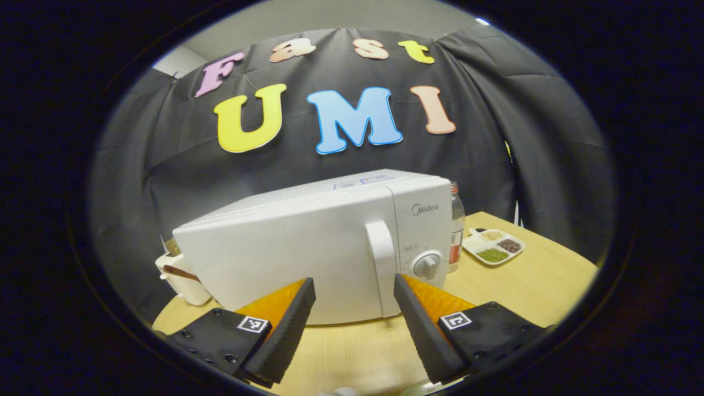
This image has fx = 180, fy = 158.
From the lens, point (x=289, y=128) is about 61.7 centimeters away.
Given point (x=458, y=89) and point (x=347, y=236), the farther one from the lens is point (x=458, y=89).
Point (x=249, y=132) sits 58.2 centimeters from the camera.
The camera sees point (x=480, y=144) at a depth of 70.7 centimeters.
